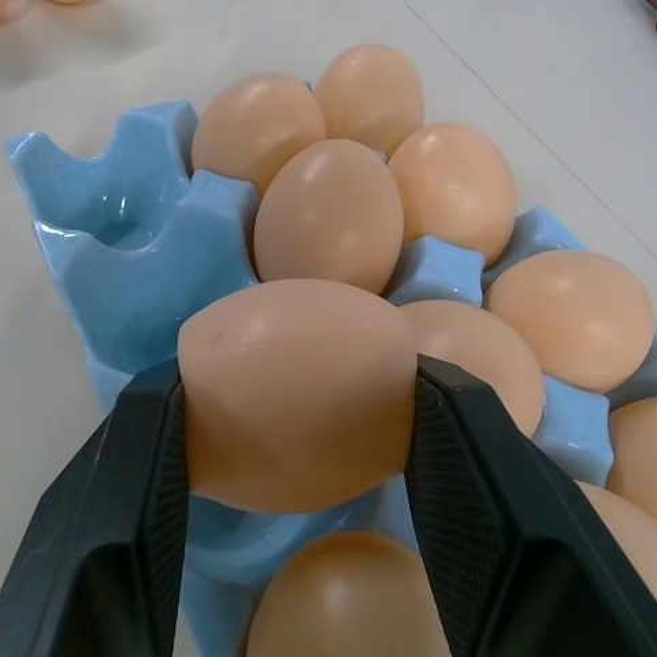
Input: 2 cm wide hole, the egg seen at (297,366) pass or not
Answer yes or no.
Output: No
